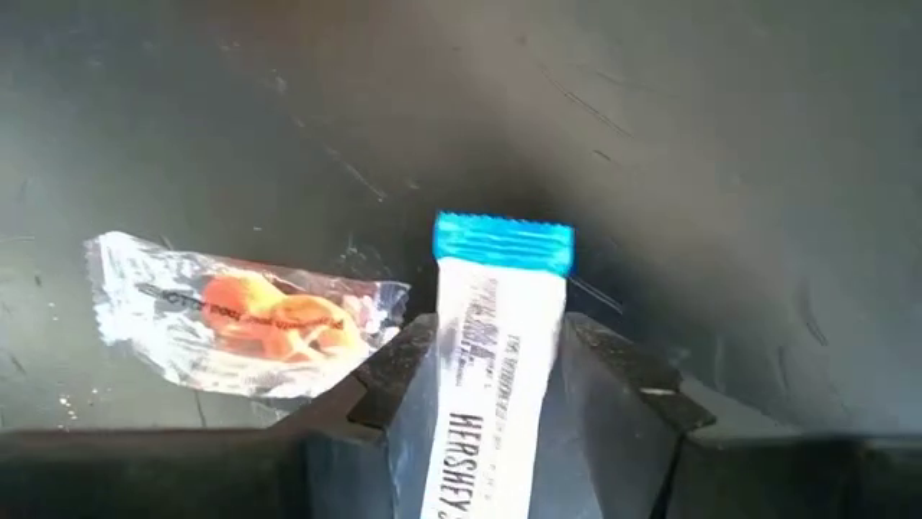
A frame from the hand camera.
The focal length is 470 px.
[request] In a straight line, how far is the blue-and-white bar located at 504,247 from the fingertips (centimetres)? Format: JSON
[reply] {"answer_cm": 2.1}
